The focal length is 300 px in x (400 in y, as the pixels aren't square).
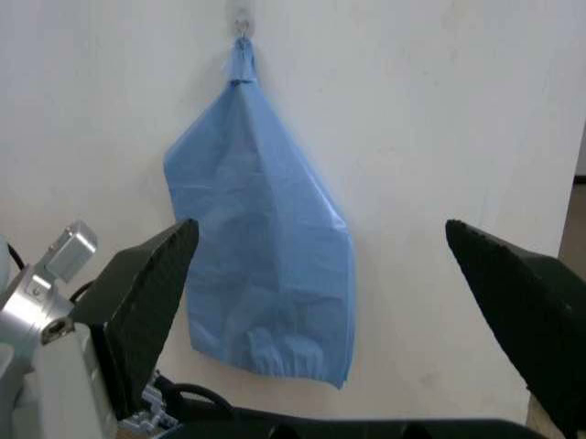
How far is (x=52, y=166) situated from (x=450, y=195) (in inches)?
30.65

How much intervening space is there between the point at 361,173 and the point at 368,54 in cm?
14.0

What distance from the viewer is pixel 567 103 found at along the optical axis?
1.394 feet

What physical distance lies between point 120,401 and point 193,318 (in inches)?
22.66

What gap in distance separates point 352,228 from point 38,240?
703mm

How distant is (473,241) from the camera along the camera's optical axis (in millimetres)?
102

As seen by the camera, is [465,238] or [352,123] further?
[352,123]

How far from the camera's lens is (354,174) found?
503 mm

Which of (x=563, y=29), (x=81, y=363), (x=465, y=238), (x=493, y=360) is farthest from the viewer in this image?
(x=493, y=360)

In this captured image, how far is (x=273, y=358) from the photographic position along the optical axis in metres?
0.549

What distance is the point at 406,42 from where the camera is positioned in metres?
0.446

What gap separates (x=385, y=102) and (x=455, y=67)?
0.105 m

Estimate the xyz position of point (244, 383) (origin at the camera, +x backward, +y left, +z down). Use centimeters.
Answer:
(-64.6, 10.1, 26.4)

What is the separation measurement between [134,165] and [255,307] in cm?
31.9

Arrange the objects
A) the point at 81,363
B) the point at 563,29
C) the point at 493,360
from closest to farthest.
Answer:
the point at 81,363 < the point at 563,29 < the point at 493,360

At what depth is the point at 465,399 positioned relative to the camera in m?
0.560

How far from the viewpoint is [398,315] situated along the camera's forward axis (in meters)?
0.546

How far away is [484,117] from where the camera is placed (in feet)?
1.471

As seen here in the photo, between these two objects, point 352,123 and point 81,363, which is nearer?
point 81,363

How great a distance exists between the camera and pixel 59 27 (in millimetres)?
544

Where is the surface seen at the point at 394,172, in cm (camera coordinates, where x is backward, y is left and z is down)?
(-49.1, -17.0, -6.2)

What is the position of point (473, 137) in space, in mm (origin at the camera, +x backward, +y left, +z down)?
(-457, -283, -99)

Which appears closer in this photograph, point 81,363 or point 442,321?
point 81,363
